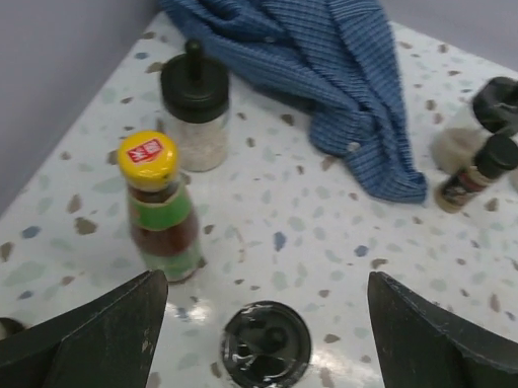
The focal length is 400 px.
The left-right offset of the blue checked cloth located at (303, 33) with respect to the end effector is 0.028 meters right.
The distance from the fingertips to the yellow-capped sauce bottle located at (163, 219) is 0.130 meters.
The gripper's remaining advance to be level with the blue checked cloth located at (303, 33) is 0.375 meters.
